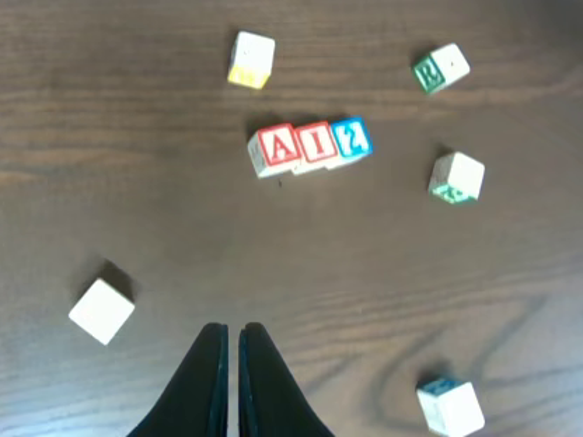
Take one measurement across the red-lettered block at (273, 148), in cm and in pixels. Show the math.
True size ≈ 3.5 cm
Edge pixels: (267, 127), (281, 171)
Size in pixels = √((281 - 267)² + (171 - 127)²) = 46 px
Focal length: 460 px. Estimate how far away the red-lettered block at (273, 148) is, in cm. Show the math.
Depth = focal length × true size / size in pixels = 460 × 3.5 / 46 = 35.0 cm
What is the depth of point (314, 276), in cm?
35.8
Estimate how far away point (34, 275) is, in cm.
31.4
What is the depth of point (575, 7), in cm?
49.7
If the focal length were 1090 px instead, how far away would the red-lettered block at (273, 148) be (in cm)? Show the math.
Depth = focal length × true size / size in pixels = 1090 × 3.5 / 46 = 82.9 cm
